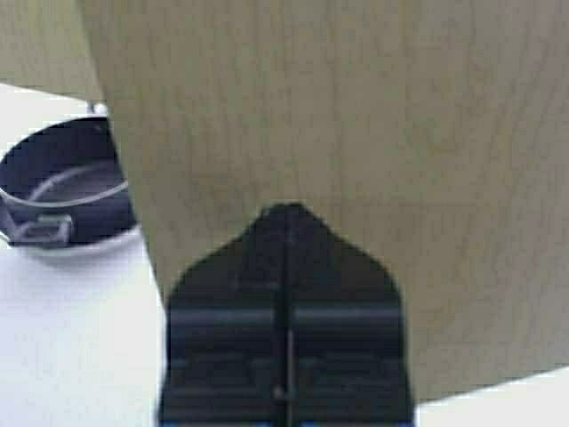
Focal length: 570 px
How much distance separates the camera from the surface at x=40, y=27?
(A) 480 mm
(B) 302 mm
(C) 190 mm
A
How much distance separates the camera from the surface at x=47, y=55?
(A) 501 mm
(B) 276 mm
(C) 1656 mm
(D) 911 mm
A
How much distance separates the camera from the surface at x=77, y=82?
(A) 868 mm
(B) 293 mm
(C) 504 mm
C
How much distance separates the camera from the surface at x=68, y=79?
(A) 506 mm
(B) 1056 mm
A
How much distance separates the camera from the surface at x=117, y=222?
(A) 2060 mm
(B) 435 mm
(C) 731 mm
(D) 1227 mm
C
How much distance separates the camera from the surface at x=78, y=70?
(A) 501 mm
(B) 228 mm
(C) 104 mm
A
